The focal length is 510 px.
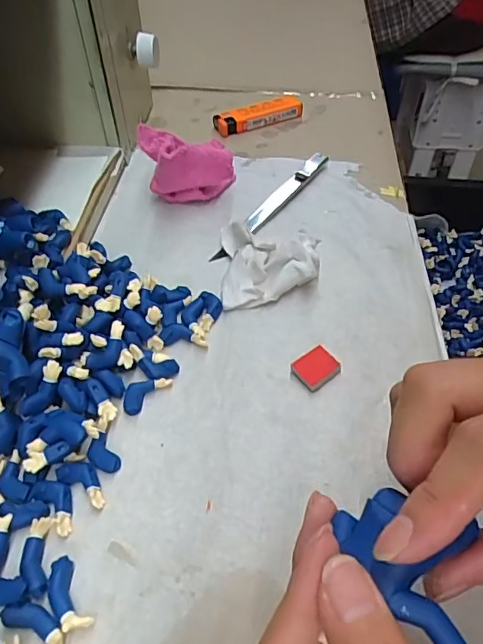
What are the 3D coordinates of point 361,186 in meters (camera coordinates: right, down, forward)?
(0.092, -0.103, 0.389)

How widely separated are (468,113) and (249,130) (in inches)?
36.06

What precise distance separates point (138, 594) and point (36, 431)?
0.281ft

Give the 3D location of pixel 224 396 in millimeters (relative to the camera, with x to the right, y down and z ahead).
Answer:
(-9, 39, 267)

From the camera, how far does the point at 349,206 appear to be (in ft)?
1.219

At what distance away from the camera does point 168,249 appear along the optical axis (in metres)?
0.346

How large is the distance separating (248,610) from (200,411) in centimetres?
9.4

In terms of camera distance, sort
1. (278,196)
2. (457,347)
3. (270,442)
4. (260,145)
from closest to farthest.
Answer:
(270,442) → (278,196) → (260,145) → (457,347)

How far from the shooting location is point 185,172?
34.9 cm

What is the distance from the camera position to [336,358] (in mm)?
280

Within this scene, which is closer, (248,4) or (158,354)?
(158,354)

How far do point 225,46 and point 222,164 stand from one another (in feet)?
1.717

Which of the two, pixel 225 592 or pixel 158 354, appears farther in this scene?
pixel 158 354

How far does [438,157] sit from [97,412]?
1508mm

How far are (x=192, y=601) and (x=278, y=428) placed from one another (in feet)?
0.283

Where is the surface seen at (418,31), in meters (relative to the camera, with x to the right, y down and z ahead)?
(0.350, -0.576, 1.013)

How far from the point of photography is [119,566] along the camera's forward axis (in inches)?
8.42

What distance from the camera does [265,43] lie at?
0.741 meters

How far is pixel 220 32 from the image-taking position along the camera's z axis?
2.516ft

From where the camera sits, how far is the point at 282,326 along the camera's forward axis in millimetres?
299

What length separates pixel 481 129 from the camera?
3.893ft

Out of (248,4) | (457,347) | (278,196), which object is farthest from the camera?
(248,4)
